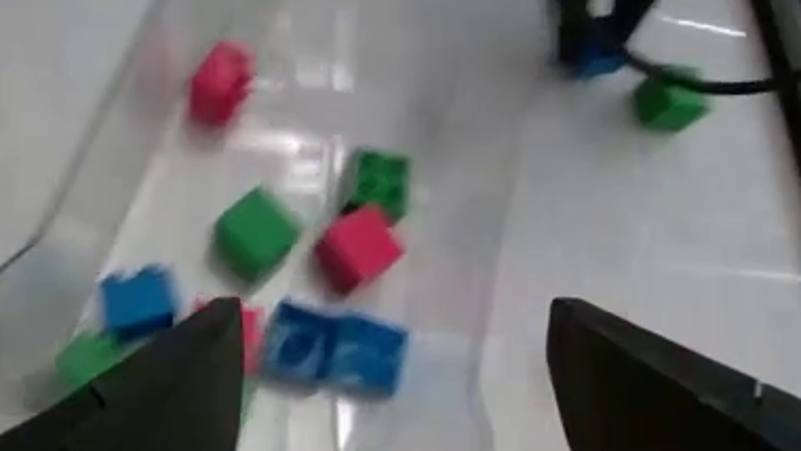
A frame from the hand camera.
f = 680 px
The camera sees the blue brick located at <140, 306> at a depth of 286 millimeters.
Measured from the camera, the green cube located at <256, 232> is 317 millimeters away.
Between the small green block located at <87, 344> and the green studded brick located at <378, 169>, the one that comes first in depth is the small green block.
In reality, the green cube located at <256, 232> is 38 millimeters wide.
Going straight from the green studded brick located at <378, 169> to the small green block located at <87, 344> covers 166 millimeters.
